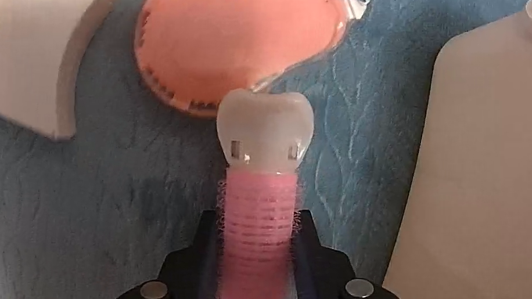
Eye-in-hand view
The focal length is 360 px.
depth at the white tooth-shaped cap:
91 millimeters
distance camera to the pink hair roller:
94 millimeters
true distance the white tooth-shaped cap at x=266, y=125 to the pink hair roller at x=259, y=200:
20 millimeters
